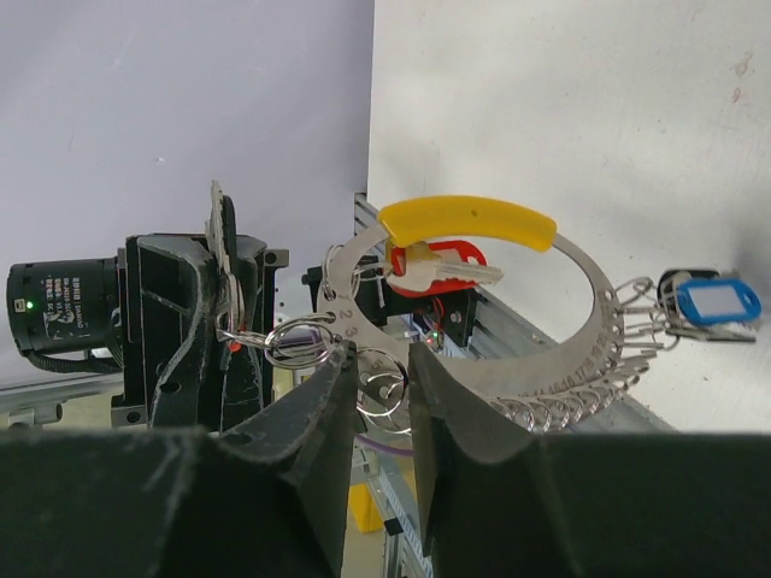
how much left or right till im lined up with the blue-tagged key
15.0 cm to the right
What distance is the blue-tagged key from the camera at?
21.3 cm
